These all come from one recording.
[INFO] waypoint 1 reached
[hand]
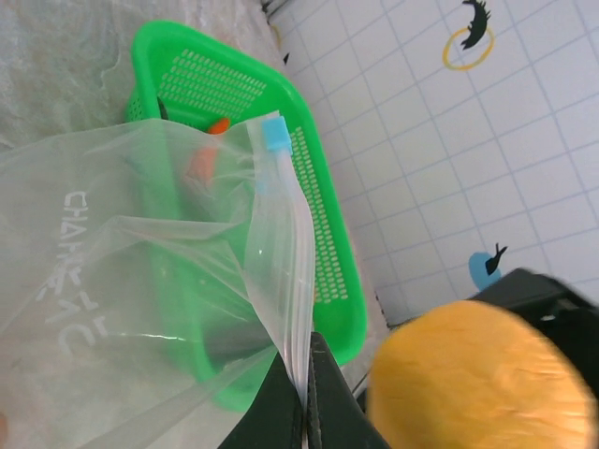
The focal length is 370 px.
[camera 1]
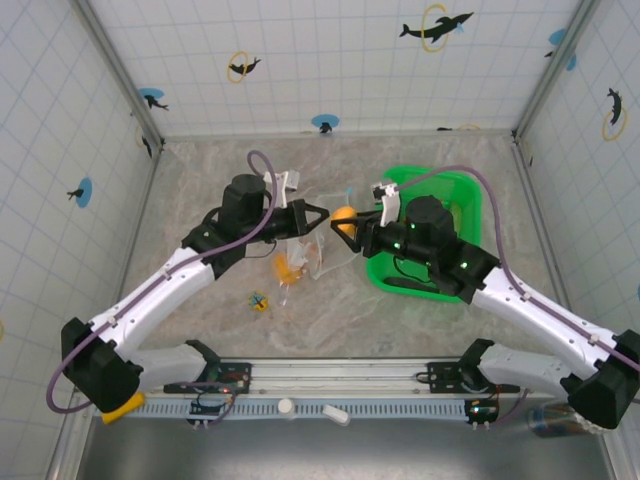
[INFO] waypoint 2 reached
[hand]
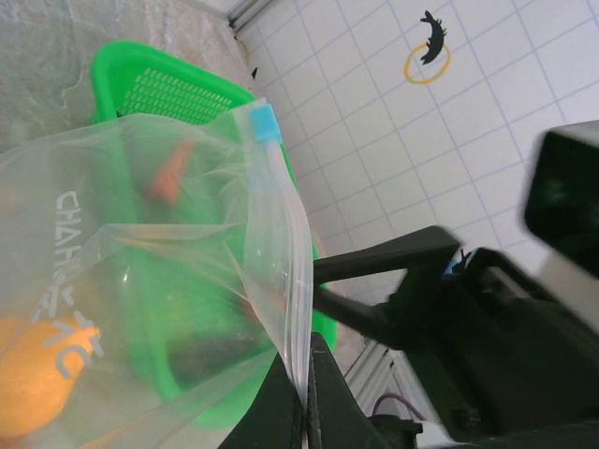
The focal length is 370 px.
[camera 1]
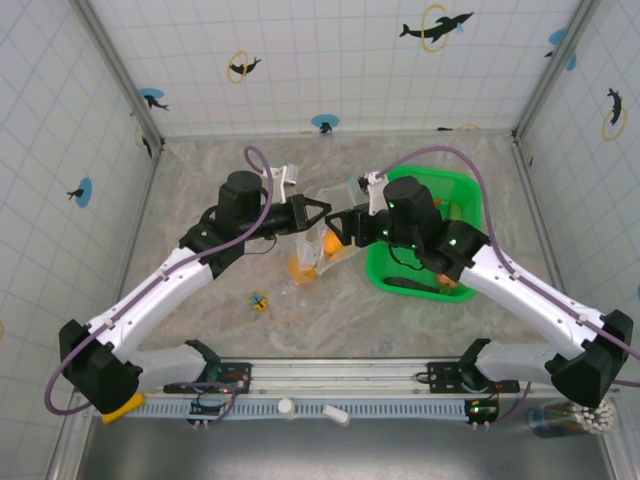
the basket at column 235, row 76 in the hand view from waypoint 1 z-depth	0.446 meters
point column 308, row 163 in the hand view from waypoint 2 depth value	0.786 meters
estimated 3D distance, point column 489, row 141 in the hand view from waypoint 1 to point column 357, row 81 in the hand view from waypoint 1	0.273 meters
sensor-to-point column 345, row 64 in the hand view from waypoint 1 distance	0.728 meters
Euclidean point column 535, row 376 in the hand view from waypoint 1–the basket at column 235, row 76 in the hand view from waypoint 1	0.436 meters
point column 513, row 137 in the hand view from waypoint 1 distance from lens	0.602 meters
